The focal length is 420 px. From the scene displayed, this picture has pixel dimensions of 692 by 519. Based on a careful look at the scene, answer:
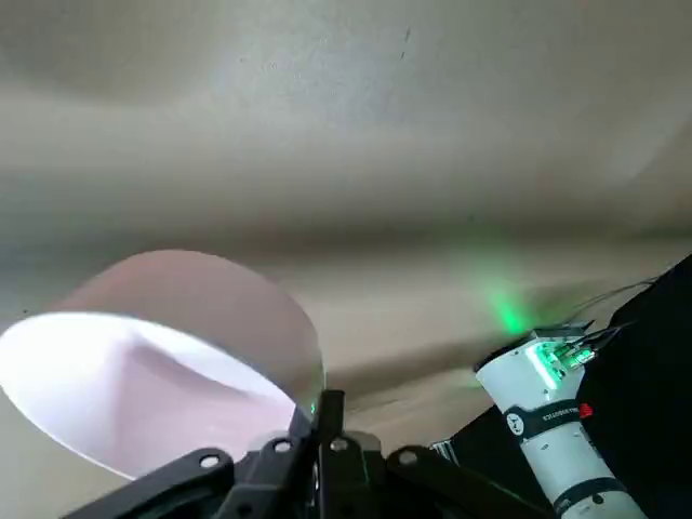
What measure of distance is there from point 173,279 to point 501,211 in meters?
0.35

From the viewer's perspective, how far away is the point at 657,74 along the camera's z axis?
328mm

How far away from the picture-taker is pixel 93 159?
246 millimetres

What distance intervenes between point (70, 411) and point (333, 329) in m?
0.34

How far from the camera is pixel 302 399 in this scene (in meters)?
0.13

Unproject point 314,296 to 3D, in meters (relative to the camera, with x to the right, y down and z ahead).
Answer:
(-0.034, 0.036, 0.429)

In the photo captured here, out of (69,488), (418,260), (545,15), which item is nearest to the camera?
(545,15)

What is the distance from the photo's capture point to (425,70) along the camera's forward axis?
26.6cm

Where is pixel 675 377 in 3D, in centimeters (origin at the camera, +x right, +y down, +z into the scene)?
(51.3, 18.3, 65.1)

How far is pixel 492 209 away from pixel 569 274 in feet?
0.81

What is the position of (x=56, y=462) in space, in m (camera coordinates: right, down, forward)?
(-0.370, 0.256, 0.529)

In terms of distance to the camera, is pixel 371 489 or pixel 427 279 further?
pixel 427 279

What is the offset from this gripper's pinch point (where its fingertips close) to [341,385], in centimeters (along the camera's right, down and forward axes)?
(-0.1, 13.5, 48.4)

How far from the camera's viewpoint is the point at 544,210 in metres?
0.43

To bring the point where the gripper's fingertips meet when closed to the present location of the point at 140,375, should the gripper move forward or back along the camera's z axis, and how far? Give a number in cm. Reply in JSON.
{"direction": "forward", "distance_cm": 3.6}

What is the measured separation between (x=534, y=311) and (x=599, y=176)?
285 millimetres

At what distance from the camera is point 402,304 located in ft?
1.63

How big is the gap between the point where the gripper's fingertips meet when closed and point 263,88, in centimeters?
18.3

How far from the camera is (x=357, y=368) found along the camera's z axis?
0.60 metres

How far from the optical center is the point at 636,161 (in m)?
0.41

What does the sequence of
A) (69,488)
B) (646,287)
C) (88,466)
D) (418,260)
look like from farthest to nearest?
1. (646,287)
2. (69,488)
3. (88,466)
4. (418,260)

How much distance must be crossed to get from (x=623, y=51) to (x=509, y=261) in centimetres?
24.4

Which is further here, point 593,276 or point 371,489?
point 593,276

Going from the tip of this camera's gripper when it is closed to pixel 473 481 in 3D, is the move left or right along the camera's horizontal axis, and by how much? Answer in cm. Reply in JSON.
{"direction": "right", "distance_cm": 3.7}

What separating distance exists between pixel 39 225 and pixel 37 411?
0.545ft

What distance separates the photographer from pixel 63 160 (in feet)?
0.79

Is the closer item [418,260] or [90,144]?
[90,144]
